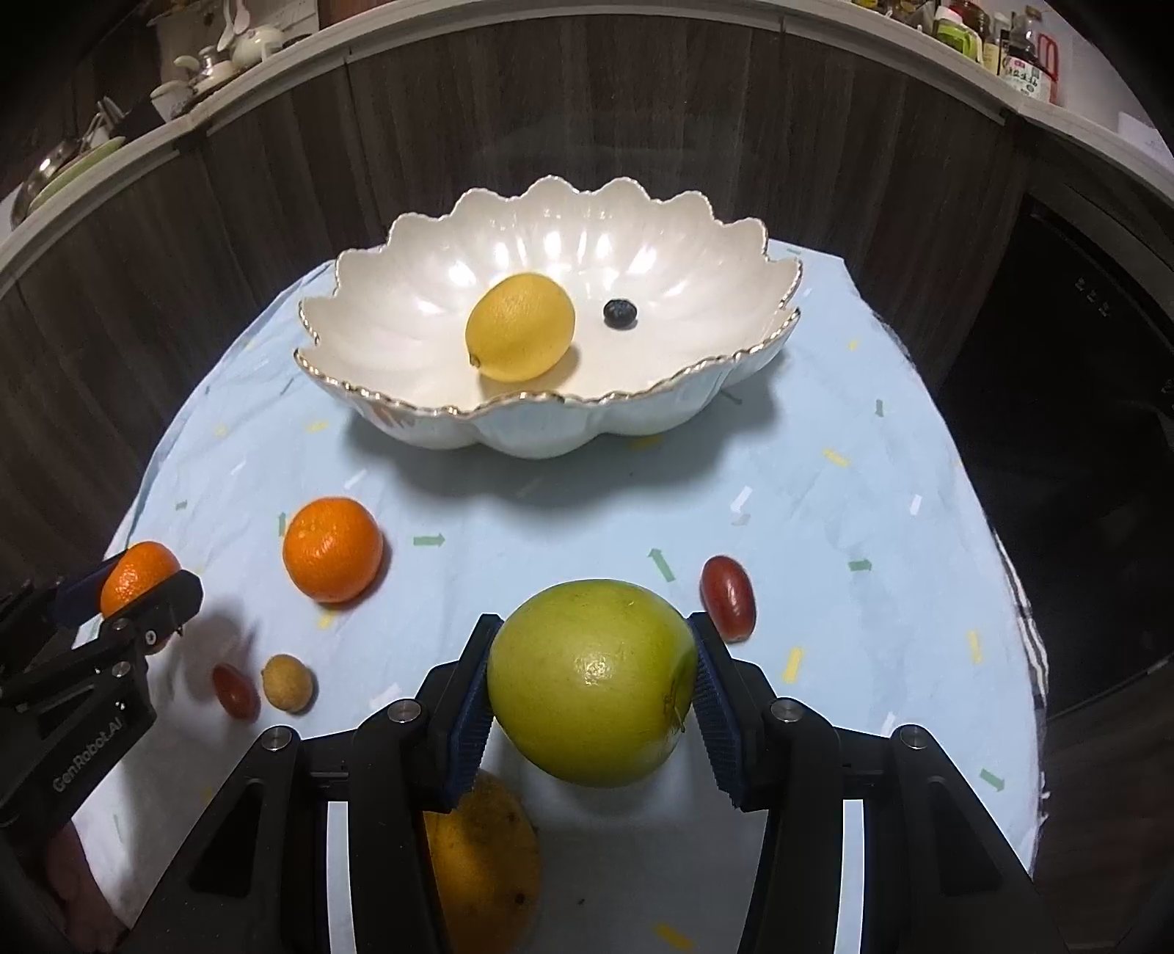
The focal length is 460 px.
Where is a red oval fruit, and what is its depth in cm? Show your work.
Position in the image: (727, 595)
Endpoints: (703, 605), (753, 592)
Span in pixels = sqrt((753 - 703)^2 + (605 - 592)^2) = 52 px
Physical span ≈ 1.9 cm
Depth = focal length * physical span / span in pixels = 460 * 1.9 / 52 = 16.8 cm
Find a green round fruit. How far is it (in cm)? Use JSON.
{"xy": [591, 681], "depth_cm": 7.9}
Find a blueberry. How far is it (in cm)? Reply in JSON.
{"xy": [621, 312], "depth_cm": 25.7}
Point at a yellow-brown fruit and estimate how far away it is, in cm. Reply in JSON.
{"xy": [481, 867], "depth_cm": 9.2}
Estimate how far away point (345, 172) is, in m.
0.48
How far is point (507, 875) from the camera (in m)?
0.09
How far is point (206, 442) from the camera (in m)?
0.23
